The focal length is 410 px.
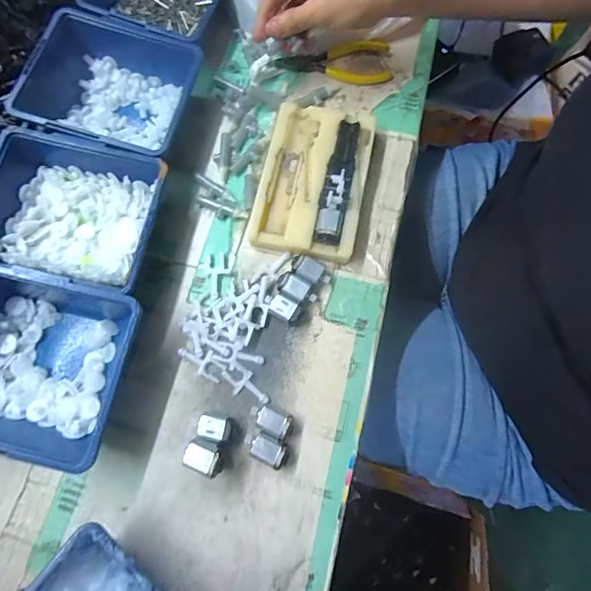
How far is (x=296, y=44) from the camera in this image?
355 millimetres

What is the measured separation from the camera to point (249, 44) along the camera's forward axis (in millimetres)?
397

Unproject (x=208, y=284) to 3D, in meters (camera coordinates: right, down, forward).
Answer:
(-0.075, -0.010, 0.348)

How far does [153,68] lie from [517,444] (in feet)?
1.606

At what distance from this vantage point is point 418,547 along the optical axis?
25.30 inches

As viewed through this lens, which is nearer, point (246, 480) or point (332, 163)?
point (246, 480)

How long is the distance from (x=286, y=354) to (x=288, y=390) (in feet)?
0.092

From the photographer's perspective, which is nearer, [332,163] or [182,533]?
[182,533]

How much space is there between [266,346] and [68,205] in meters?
0.212

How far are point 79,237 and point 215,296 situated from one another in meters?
0.132

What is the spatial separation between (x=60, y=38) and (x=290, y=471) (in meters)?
0.422

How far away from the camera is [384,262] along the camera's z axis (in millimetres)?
357

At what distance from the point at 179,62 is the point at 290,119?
12.0cm

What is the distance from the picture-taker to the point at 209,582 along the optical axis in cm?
29.9

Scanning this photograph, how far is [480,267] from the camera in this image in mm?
372

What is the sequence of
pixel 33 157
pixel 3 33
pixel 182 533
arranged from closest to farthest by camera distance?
pixel 182 533 < pixel 33 157 < pixel 3 33

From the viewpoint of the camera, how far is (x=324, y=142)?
362 mm

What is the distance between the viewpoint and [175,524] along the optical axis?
308mm

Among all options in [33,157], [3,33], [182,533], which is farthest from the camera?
[3,33]

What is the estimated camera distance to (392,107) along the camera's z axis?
1.296 ft

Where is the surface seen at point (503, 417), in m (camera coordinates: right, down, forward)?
(0.181, 0.105, 0.384)

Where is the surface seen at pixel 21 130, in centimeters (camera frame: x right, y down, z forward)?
(-22.5, -13.6, 31.1)

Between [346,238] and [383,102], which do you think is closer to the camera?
[346,238]
